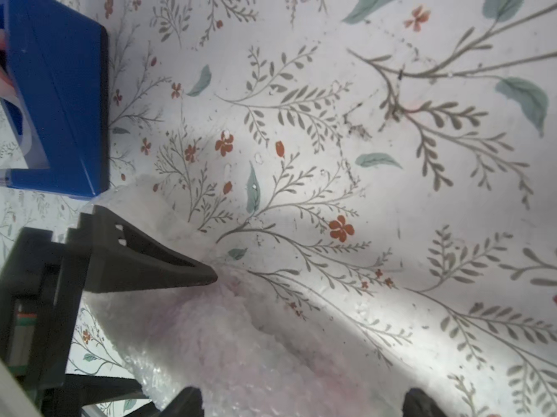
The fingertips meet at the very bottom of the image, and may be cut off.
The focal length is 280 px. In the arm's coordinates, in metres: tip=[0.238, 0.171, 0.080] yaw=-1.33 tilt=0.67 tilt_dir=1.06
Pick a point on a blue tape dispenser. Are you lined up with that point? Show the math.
Blue tape dispenser: at (51, 100)
Spot straight below the gripper: (368, 341)
Gap right in the picture ≈ -0.255 m
Gap up in the picture ≈ 0.158 m
Picture right, in the arm's axes = (cos(yaw), sin(yaw)) = (cos(-1.33), sin(-1.33)) = (0.238, -0.971)
Picture up, in the arm's axes = (-sin(yaw), cos(yaw)) = (0.971, 0.238)
Move = gap right · picture right + gap up · picture up = -0.255 · (0.238, -0.971) + 0.158 · (0.971, 0.238) = (0.093, 0.285) m
New position = tip + move = (0.238, 0.171) + (0.093, 0.285) = (0.331, 0.456) m
Distance to move = √(0.093² + 0.285²) = 0.300 m
Lined up (within 0.02 m)? 0.300 ≥ 0.02, so no
